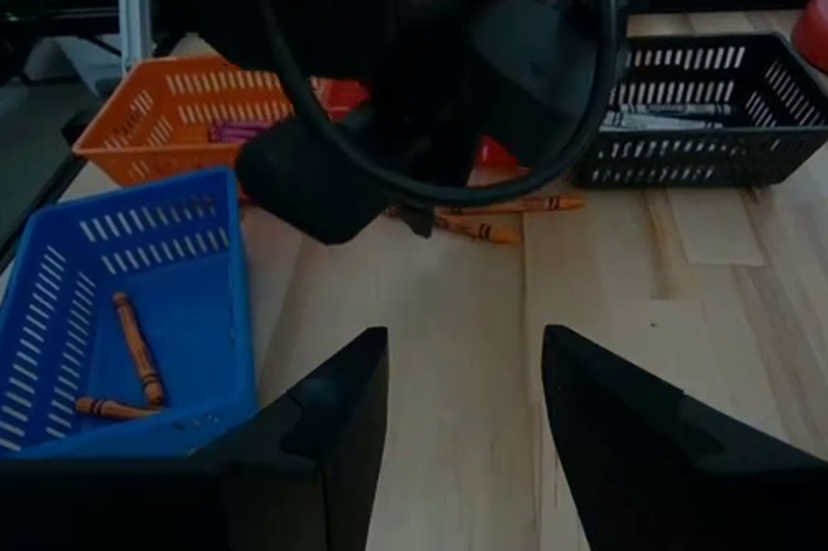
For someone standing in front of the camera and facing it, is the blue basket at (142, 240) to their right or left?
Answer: right
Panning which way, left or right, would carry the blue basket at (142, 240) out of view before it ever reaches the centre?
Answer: right
